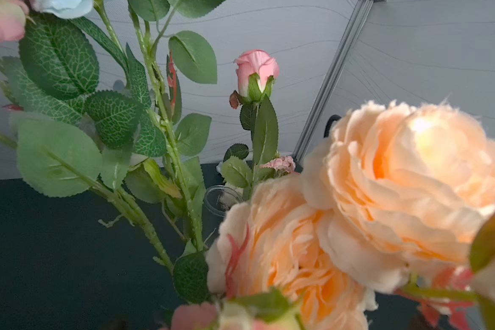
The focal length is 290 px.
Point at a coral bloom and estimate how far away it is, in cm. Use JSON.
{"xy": [278, 256], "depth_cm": 10.6}
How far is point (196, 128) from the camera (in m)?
0.230
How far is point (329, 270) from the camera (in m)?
0.108
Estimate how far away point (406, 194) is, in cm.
9.2
